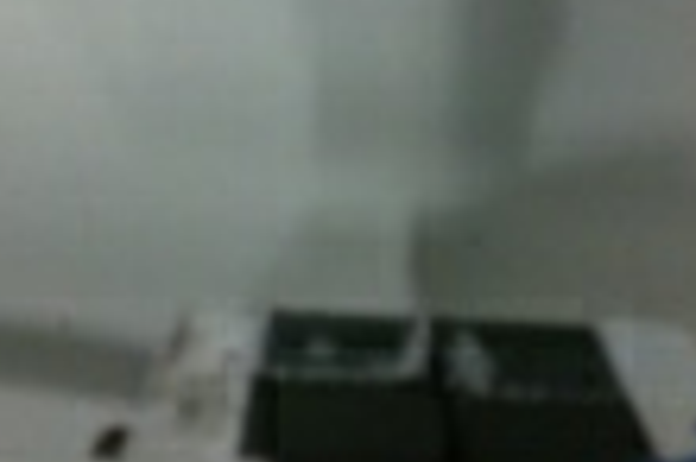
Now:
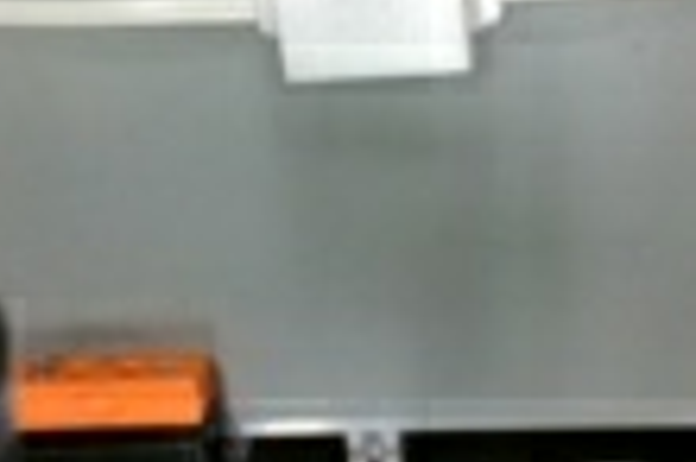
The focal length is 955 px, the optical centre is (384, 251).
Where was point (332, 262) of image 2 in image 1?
out of view
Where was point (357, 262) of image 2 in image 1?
out of view
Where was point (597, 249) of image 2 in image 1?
out of view
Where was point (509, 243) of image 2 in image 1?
out of view
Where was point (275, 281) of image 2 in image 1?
out of view
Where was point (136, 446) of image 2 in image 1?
out of view
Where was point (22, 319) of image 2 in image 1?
out of view
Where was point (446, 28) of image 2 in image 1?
out of view
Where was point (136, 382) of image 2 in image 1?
out of view
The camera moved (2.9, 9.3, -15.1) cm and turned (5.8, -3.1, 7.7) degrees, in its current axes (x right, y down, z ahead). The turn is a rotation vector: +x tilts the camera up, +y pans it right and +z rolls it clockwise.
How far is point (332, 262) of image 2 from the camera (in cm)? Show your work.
Same point in image 1: out of view, so can't triangulate
Estimated depth: about 26.4 cm
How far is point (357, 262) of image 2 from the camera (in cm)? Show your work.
Same point in image 1: out of view, so can't triangulate
Estimated depth: about 26.4 cm
